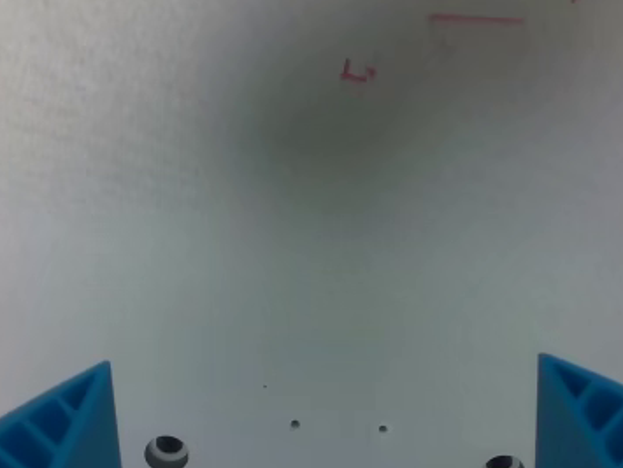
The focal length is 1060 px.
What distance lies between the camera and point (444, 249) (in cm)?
39.7

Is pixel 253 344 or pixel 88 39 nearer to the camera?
pixel 88 39

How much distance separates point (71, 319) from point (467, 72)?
0.572 feet

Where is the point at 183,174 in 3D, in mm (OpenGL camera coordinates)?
(-47, 22, -388)

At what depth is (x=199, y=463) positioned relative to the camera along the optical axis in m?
0.424

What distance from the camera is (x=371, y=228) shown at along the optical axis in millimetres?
394

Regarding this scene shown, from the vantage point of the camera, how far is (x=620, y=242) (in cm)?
39.7

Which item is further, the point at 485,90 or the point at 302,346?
the point at 302,346

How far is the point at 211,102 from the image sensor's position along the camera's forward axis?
0.380m

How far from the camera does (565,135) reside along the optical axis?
0.385m

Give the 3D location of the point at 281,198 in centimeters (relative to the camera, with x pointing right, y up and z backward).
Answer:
(-1.1, 1.3, -39.0)

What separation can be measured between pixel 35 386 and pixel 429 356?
15.5 cm

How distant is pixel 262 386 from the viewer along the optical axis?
41.4cm

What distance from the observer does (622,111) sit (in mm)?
382

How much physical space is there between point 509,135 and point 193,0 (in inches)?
4.75

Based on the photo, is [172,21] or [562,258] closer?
[172,21]

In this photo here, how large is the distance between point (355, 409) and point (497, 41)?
151 millimetres

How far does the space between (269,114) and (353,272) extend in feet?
0.221

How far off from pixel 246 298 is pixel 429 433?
0.093m

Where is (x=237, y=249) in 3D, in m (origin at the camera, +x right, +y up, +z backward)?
(-0.028, -0.006, -0.397)

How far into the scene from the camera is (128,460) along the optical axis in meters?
0.422
